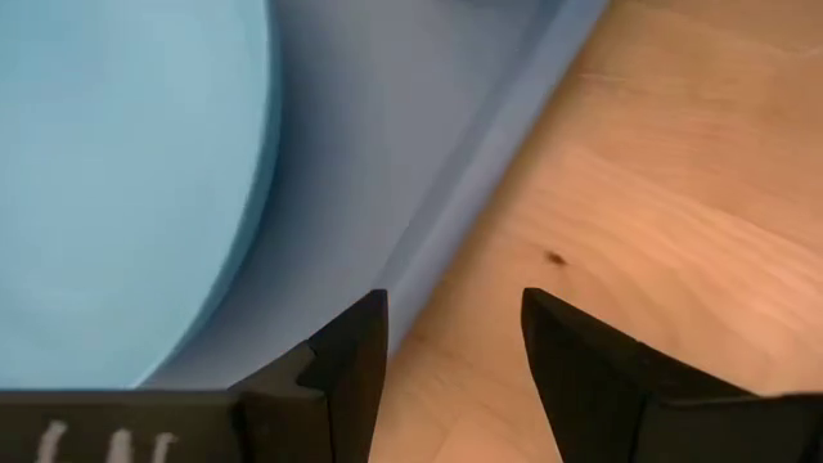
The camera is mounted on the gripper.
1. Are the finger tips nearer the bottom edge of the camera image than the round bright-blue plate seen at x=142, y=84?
Yes.
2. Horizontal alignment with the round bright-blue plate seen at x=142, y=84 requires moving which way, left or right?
My answer: left.
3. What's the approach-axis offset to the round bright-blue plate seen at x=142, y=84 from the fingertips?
The round bright-blue plate seen at x=142, y=84 is 8.8 centimetres ahead.
